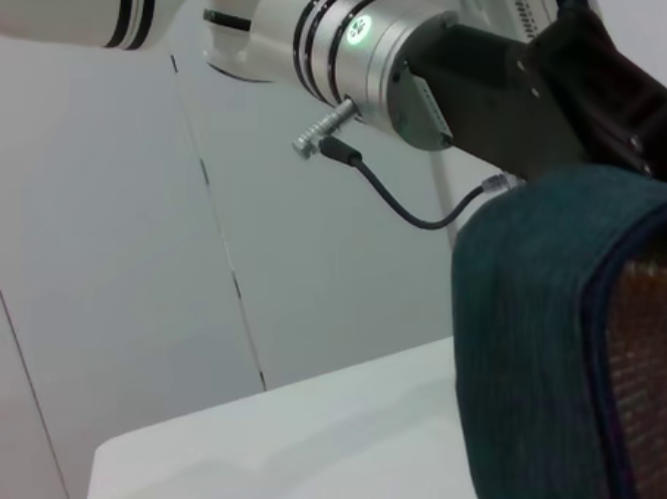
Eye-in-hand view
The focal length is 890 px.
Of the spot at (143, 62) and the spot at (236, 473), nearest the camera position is the spot at (236, 473).
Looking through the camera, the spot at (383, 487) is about 0.514m away.
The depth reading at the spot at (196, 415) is 0.719m.
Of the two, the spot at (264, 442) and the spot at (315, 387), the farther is the spot at (315, 387).
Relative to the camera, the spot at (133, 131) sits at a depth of 1.291m.
